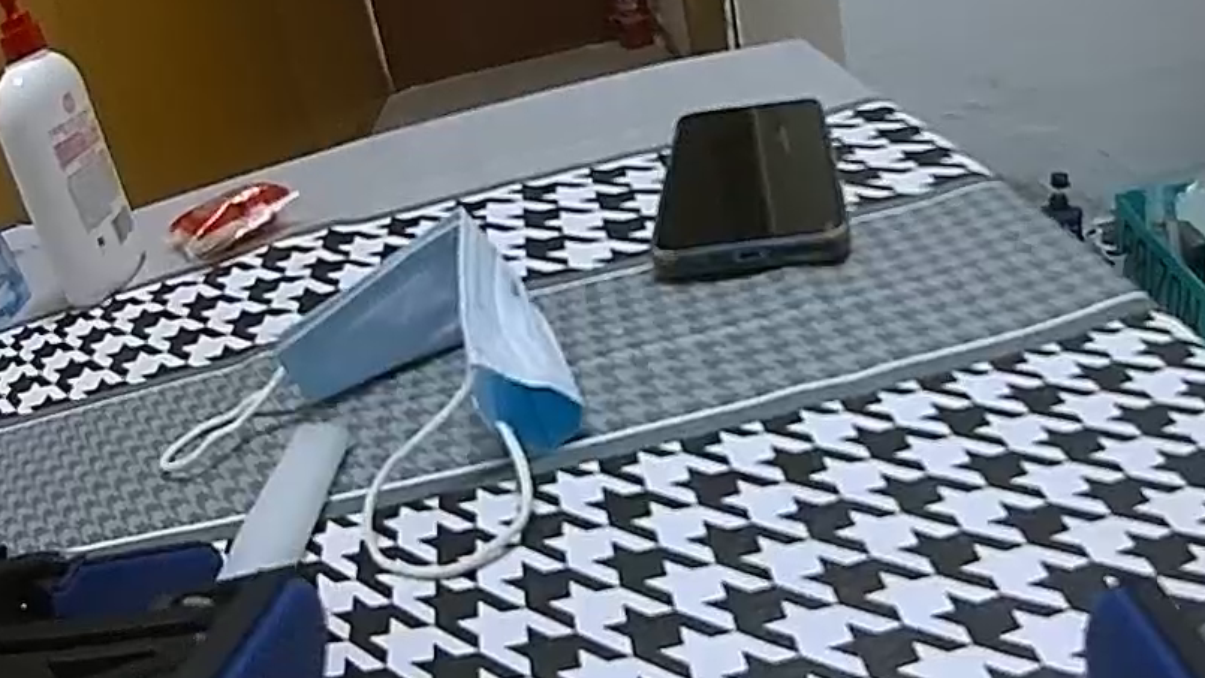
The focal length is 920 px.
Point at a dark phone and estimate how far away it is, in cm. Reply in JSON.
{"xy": [756, 193], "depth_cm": 38.3}
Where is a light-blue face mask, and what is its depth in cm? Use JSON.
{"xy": [515, 368], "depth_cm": 26.6}
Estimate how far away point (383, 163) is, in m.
0.549
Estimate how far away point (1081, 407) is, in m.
0.252
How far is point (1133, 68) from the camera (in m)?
1.493
